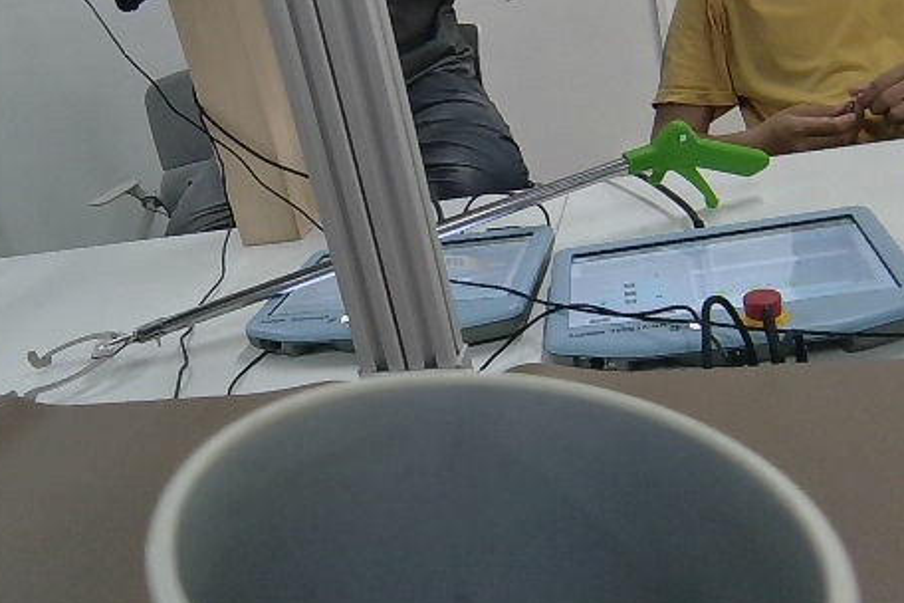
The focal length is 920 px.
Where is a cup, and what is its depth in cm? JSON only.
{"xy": [415, 548], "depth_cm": 15.4}
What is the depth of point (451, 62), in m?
1.59
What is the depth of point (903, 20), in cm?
125.2
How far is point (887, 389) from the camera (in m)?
0.48
